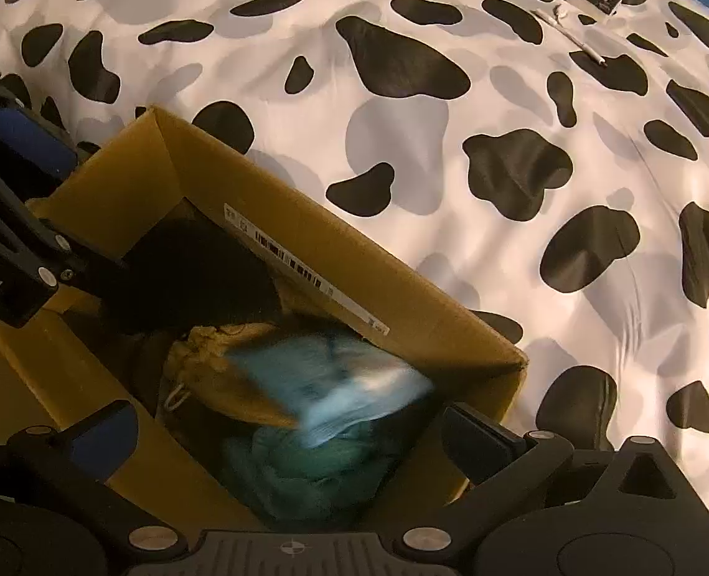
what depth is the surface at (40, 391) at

177 mm

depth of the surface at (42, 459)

67 mm

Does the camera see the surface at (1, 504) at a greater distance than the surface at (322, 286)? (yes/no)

no

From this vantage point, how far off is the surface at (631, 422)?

242 mm

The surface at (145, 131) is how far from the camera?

255 mm

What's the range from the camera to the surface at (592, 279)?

252 mm

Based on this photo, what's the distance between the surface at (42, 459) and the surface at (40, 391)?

141 mm

